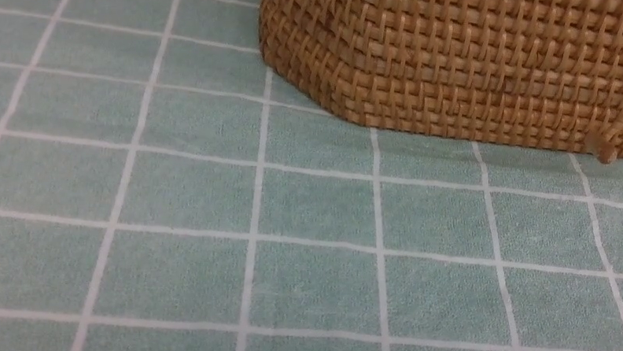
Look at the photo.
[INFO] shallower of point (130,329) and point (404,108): Point (130,329).
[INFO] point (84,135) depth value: 0.302 m.
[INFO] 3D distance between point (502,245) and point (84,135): 0.177 m.
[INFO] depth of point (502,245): 0.293 m.
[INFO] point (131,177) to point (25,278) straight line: 0.059 m.
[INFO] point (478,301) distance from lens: 0.267 m.
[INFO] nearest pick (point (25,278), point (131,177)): Point (25,278).
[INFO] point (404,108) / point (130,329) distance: 0.151 m.
